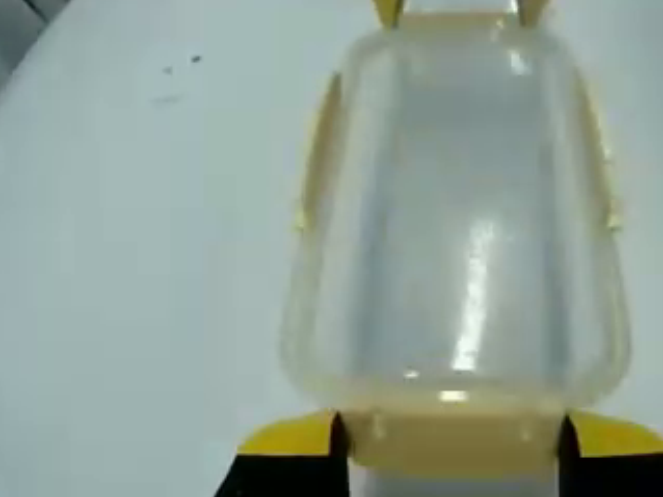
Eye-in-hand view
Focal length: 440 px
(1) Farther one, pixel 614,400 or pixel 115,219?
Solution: pixel 115,219
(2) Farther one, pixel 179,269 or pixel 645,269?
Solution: pixel 179,269
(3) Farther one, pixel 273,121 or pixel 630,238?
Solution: pixel 273,121
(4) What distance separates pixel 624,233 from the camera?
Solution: 21.5 cm
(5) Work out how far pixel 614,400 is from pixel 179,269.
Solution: 28.5 cm
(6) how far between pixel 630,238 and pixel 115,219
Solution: 38.9 cm
